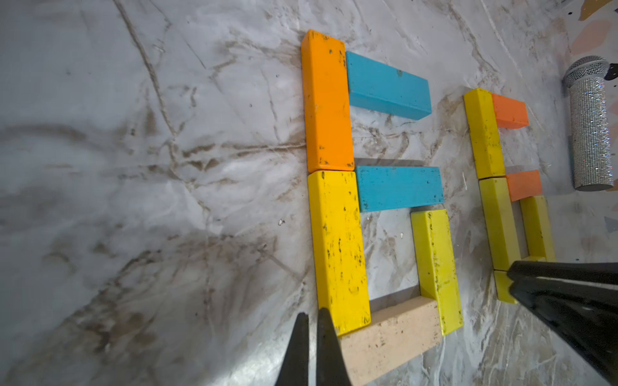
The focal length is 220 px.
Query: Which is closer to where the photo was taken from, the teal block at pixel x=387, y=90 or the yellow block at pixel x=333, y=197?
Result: The yellow block is in front.
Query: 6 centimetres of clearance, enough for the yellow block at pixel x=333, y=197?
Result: Yes
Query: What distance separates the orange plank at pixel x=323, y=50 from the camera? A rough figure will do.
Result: It's about 14 centimetres away.
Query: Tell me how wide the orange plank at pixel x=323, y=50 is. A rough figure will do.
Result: Just about 3 centimetres.
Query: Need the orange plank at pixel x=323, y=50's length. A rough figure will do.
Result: Looks like 9 centimetres.
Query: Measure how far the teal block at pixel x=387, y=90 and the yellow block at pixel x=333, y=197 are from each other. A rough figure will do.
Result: It's about 10 centimetres.
